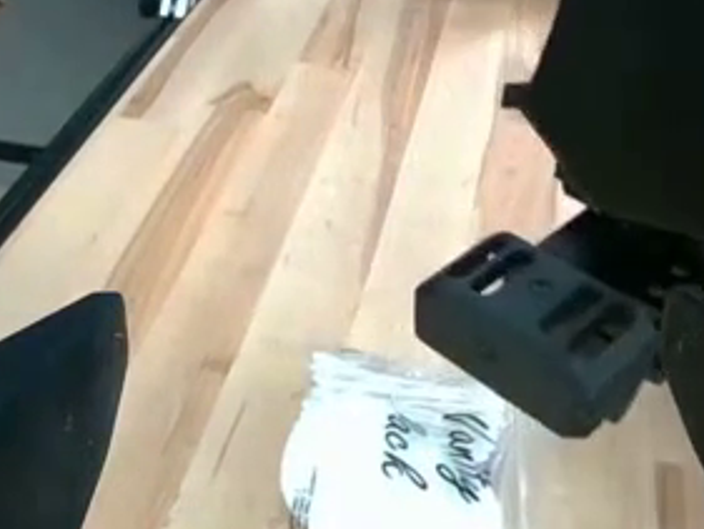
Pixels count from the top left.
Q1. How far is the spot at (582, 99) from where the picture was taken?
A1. Approximately 13.8 cm.

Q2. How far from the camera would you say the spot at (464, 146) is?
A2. It's about 47.9 cm away.

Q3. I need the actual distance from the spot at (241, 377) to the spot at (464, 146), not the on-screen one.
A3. Just about 20.3 cm.

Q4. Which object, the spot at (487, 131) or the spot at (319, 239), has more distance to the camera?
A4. The spot at (487, 131) is further.

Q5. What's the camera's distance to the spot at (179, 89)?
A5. I'd say 52.2 cm.

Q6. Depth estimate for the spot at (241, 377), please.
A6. 36.0 cm from the camera.

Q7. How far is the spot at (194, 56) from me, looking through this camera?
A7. I'd say 55.1 cm.

